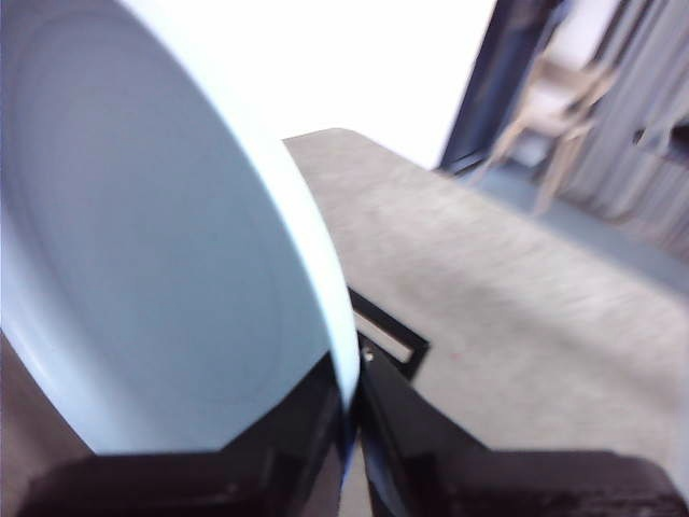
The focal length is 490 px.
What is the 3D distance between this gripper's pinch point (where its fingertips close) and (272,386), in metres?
0.034

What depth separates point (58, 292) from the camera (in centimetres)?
20.6

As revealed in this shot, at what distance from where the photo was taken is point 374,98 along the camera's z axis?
1138 mm

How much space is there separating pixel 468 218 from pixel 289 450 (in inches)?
33.32

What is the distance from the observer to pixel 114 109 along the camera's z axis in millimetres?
139

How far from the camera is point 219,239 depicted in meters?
0.138

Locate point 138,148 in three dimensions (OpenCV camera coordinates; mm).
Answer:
(-62, -32, 142)

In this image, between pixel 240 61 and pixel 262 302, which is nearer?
pixel 262 302

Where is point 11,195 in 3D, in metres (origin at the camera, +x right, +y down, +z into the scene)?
(-0.135, -0.025, 0.194)

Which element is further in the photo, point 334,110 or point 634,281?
point 334,110

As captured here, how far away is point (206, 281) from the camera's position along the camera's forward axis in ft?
0.495

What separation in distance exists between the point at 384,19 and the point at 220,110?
1.049 metres

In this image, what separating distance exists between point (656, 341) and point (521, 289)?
7.98 inches

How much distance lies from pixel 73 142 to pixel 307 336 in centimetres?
10.0

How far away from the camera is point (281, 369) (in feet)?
0.480

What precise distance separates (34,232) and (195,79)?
0.509ft

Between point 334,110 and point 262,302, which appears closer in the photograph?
point 262,302

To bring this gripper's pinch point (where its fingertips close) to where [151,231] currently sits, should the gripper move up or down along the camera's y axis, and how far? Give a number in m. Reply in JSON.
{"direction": "up", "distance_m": 0.036}

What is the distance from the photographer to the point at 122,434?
20.4 cm

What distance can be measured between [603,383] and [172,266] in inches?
23.70

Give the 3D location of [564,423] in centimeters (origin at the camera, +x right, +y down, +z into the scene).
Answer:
(23.3, 18.1, 54.0)

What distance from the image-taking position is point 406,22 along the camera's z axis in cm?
108.5

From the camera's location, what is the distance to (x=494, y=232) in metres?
0.871

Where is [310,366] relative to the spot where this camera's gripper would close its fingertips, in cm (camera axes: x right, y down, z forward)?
(-1.2, 0.3, 0.3)

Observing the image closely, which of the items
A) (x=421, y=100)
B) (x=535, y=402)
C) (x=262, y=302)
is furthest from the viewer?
(x=421, y=100)

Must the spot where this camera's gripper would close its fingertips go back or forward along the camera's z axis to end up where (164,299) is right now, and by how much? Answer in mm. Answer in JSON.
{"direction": "forward", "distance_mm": 37}

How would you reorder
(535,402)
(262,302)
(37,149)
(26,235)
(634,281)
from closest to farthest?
(262,302), (37,149), (26,235), (535,402), (634,281)
